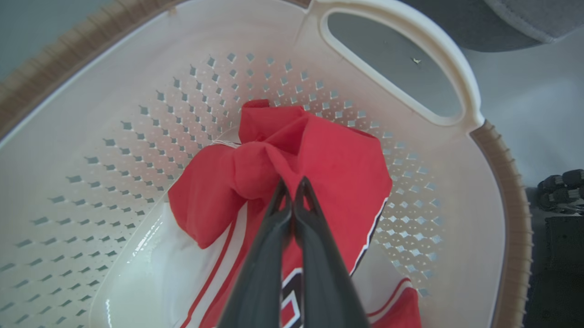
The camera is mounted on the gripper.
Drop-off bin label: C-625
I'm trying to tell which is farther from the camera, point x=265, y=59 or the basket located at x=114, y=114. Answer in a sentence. Out of point x=265, y=59 and the basket located at x=114, y=114, the one further from the camera is point x=265, y=59.
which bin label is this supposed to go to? C-625
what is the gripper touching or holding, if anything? looks like the red fabric, at its tips
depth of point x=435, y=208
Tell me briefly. The camera sees point x=435, y=208 at a depth of 0.157 m.
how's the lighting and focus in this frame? The lighting is dim and a bit hazy, with the gripper up close looking blurry.
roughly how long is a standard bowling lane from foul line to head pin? It's 60 feet, or about 18.3 m, from the foul line to the head pin.
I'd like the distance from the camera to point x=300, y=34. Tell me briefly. Point x=300, y=34 sits 0.140 m from the camera.
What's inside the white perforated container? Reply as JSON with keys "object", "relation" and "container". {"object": "red fabric", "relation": "in", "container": "white perforated basket"}
